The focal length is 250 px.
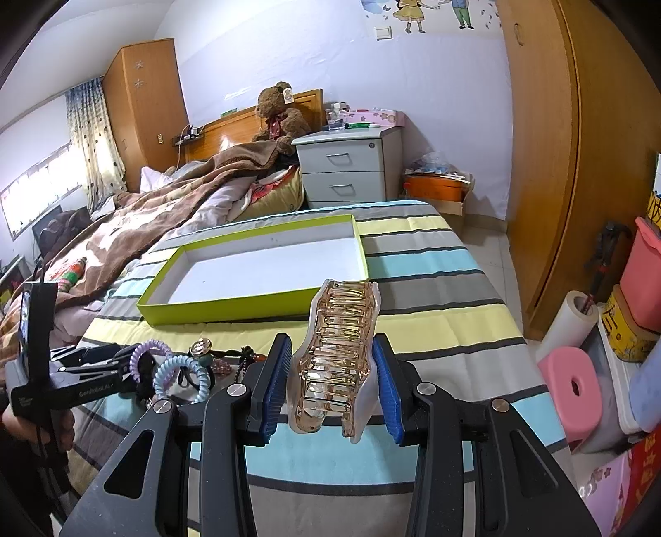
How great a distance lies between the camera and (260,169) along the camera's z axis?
41.69 inches

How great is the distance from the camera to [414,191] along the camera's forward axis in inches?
44.61

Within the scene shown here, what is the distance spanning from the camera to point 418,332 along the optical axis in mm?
209

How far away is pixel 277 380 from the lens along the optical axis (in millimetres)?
85

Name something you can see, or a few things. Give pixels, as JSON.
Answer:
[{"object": "pink stool", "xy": [571, 384]}]

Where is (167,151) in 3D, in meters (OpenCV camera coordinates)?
(-1.436, -1.122, 1.736)

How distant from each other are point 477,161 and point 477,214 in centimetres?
31.2

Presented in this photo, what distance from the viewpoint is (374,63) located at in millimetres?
1010

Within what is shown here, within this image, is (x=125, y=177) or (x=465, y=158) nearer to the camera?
(x=465, y=158)

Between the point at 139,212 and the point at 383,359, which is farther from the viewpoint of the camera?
the point at 139,212

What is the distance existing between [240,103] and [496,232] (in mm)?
1959

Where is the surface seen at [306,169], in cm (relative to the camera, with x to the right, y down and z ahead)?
(-10.1, -48.6, 107.9)

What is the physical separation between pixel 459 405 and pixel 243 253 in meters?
0.350

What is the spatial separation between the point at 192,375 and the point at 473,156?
146.5 centimetres

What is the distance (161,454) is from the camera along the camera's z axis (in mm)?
42

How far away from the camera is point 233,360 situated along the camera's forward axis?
0.702 feet

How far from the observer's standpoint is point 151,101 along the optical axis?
140.2cm
